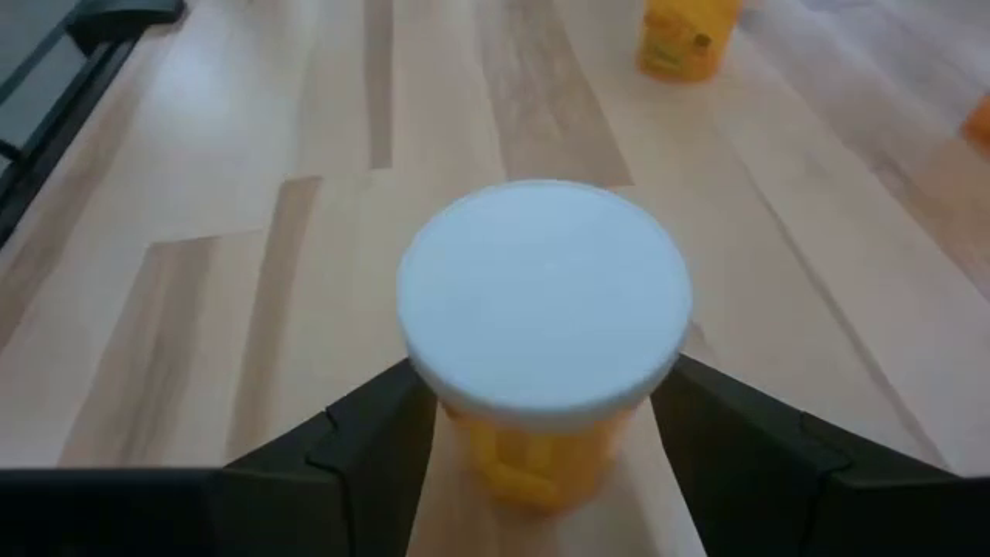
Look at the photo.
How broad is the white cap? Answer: 1.6 inches
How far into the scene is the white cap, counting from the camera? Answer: 2.9 inches
